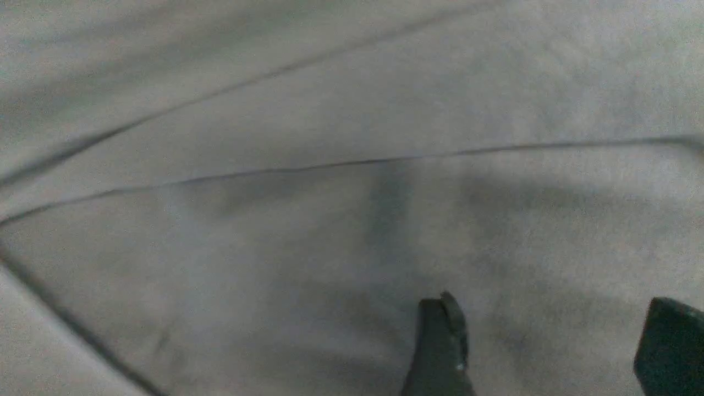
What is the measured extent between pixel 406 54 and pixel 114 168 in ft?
0.423

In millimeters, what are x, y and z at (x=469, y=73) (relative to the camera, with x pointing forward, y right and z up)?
(173, 37, 46)

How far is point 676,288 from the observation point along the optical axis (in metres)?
0.172

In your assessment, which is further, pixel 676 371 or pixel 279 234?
pixel 279 234

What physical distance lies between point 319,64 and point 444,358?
0.425 feet

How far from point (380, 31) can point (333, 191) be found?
61mm

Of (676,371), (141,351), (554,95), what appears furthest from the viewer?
(141,351)

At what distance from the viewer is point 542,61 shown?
6.68 inches

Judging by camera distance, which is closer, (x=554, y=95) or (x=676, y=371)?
(x=676, y=371)

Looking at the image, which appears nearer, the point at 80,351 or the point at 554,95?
the point at 554,95

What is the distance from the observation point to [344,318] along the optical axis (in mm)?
193

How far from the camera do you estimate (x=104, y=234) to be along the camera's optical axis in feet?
0.699

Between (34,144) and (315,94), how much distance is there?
0.422ft

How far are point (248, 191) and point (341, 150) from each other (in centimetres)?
4.1

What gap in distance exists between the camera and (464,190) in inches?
7.02

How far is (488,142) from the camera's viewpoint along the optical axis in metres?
0.175

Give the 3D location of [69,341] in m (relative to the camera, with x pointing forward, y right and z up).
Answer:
(0.222, -0.130, -0.060)

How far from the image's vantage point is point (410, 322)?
0.616 feet

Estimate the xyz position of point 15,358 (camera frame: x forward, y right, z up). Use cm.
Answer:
(22.9, -16.0, -7.0)

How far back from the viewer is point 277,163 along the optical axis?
192 millimetres

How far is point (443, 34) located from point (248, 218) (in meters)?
0.100

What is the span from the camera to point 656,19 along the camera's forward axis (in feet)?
0.550

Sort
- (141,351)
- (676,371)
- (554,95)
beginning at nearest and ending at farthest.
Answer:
(676,371) < (554,95) < (141,351)
